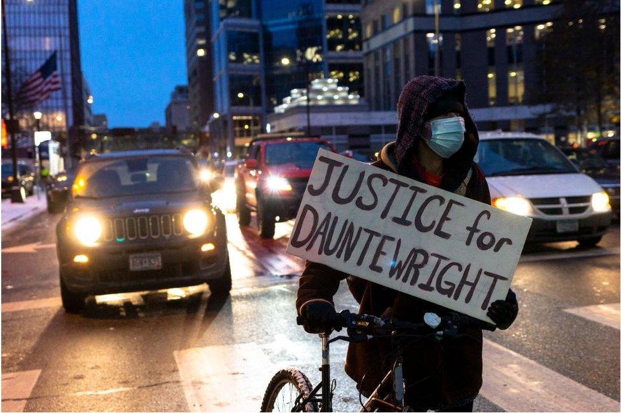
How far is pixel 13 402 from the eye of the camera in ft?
16.8

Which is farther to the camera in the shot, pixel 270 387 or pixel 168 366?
pixel 168 366

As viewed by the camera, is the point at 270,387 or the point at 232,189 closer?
the point at 270,387

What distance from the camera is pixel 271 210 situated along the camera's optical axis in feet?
46.9

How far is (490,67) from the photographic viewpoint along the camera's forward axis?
227 feet

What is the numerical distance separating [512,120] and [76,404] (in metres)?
68.3

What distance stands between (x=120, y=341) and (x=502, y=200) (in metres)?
6.23

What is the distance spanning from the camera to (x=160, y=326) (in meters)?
7.18

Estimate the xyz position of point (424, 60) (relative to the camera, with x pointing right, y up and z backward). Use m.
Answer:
(10.58, 13.56, -66.56)

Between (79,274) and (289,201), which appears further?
(289,201)

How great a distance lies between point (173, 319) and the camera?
7.48 m

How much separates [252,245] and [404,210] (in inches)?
421

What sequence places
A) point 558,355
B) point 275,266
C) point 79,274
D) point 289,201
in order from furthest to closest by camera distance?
point 289,201 > point 275,266 > point 79,274 > point 558,355

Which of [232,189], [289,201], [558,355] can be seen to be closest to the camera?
[558,355]

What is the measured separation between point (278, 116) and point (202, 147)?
8.01 m

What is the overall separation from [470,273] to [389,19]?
7249cm

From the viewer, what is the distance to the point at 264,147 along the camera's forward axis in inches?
601

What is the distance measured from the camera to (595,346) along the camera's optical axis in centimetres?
600

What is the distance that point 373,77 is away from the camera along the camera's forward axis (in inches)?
3071

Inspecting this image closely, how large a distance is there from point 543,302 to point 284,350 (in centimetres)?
313

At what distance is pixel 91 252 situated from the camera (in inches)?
305

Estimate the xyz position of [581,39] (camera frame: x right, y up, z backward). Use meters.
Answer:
(12.49, 7.70, -33.06)

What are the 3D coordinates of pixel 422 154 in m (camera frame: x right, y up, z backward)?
(0.44, 0.21, -2.86)
